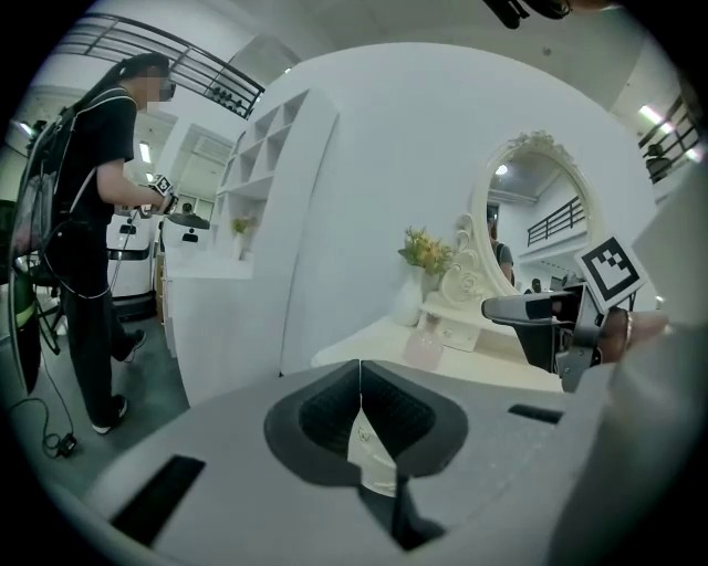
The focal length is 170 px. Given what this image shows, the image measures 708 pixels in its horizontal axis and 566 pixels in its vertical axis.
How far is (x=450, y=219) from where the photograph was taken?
1.789ft

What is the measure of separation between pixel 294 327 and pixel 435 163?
3.464ft

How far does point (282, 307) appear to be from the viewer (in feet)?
2.88

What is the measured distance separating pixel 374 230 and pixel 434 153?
1.413 feet

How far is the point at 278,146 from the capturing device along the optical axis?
809 mm

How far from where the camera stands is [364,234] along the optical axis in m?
0.71

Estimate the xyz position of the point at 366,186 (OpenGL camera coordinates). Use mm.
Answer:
(49, 442, -708)

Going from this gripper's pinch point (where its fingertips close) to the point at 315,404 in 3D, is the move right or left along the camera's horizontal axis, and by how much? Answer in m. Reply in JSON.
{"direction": "left", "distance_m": 0.026}

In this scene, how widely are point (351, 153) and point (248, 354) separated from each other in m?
1.18

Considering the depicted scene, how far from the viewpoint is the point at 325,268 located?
0.80m

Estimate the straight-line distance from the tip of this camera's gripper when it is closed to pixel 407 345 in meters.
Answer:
0.23

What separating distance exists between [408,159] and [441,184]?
19.5 cm

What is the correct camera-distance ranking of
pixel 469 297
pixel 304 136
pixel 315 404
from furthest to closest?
pixel 304 136 > pixel 469 297 > pixel 315 404

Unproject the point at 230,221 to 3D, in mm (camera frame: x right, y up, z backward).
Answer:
(-942, 453, -1043)

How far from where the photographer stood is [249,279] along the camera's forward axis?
0.68 metres

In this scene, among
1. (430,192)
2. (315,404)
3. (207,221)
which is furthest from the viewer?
(207,221)

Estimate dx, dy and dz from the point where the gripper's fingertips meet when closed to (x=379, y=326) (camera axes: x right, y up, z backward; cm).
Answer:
(6.2, -7.9, -36.7)

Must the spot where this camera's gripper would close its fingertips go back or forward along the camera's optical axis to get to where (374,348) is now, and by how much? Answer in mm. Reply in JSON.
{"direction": "forward", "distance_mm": 231}

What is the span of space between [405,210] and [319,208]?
1.492 feet

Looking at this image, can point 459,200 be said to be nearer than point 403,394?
No

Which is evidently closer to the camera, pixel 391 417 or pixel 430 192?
pixel 391 417

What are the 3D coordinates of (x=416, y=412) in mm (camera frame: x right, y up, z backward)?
(27, -58, -60)

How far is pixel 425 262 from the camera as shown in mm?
508

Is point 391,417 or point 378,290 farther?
point 378,290

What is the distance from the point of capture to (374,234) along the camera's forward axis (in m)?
0.69

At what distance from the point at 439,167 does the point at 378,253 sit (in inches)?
17.42

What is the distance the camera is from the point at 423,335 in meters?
0.30
